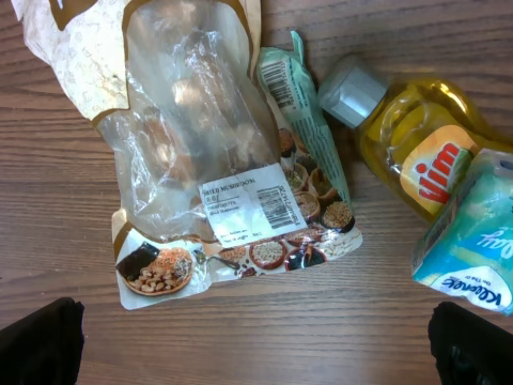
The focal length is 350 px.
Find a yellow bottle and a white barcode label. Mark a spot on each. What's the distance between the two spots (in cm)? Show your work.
Yellow bottle: at (423, 132), depth: about 16.4 cm
White barcode label: at (250, 203), depth: about 17.6 cm
Gap across the image: about 9.0 cm
Depth gap = 17.6 - 16.4 = 1.2 cm
Total distance = sqrt(gap across the image^2 + depth gap^2) = sqrt(9.0^2 + 1.2^2) = 9.1 cm
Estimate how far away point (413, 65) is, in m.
0.19
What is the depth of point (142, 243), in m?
0.21
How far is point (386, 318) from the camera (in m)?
0.27
